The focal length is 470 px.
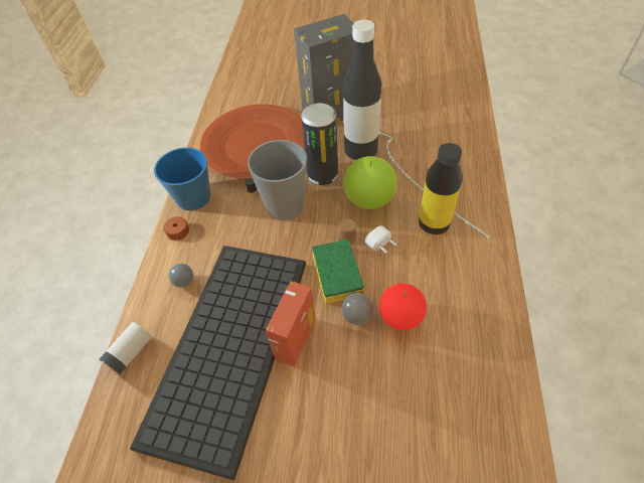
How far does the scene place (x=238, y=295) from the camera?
26.00 inches

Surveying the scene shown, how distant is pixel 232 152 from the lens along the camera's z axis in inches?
33.60

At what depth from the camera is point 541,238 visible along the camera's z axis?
1.661 meters

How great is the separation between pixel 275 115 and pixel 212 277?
1.212ft

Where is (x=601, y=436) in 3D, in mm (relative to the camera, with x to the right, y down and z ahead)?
(747, 522, 1272)

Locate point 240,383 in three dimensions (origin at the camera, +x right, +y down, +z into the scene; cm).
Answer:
(-10.2, 17.8, 58.8)

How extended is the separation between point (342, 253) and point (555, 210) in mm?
1339

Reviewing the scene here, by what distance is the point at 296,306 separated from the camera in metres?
0.564

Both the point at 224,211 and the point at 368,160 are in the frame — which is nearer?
the point at 368,160

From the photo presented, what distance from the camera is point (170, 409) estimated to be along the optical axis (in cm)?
57.1

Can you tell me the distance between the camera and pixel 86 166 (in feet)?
6.569

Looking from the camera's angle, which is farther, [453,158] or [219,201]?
[219,201]

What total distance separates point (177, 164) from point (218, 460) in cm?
46.3

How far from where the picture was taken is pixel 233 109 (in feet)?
3.063

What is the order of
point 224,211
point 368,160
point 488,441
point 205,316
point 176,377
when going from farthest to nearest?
point 224,211 > point 368,160 > point 205,316 > point 176,377 > point 488,441

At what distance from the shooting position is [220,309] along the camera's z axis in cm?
64.8

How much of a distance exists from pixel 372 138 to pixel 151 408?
0.527 metres
